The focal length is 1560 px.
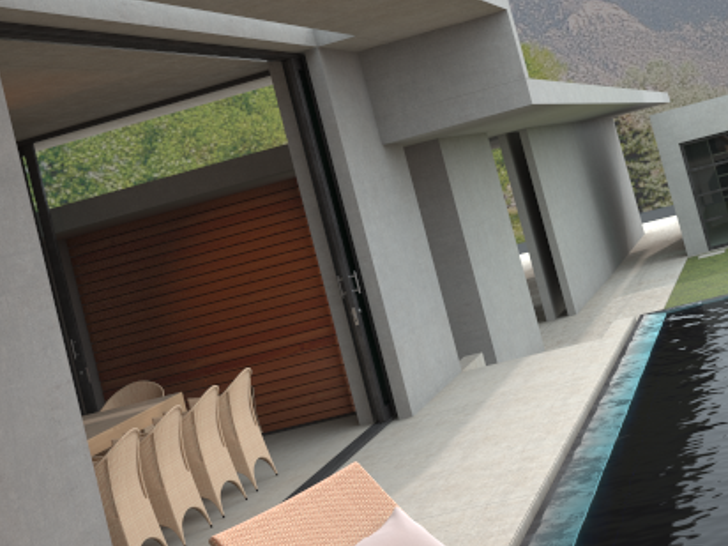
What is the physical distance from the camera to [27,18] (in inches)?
328

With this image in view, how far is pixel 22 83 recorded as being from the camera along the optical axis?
10928mm

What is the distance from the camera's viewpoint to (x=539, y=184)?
79.9 ft

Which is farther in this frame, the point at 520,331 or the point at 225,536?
the point at 520,331

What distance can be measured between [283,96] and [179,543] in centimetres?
448

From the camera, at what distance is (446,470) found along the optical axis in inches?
421

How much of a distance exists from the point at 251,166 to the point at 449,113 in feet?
6.65

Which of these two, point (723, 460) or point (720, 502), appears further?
point (723, 460)

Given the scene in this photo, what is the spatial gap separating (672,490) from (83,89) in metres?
5.94

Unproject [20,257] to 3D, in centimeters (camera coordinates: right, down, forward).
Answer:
(-161, -8, 744)

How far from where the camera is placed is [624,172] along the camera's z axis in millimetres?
38603

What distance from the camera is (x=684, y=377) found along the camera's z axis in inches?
467

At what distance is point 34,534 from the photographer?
7.04 m

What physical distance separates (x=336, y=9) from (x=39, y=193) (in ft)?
16.3

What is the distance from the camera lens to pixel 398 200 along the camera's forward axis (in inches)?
589

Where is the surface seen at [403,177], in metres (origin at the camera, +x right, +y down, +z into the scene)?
(0.39, -0.94, 15.42)

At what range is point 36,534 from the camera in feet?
23.1

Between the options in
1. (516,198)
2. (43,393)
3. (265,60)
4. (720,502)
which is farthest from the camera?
(516,198)

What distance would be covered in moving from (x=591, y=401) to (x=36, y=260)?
5.60 meters

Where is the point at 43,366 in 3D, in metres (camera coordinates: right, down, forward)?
(-1.49, 0.42, 7.43)

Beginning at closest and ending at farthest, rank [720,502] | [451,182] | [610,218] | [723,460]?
[720,502] < [723,460] < [451,182] < [610,218]

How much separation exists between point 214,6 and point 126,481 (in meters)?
2.94

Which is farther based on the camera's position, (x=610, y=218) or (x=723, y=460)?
(x=610, y=218)
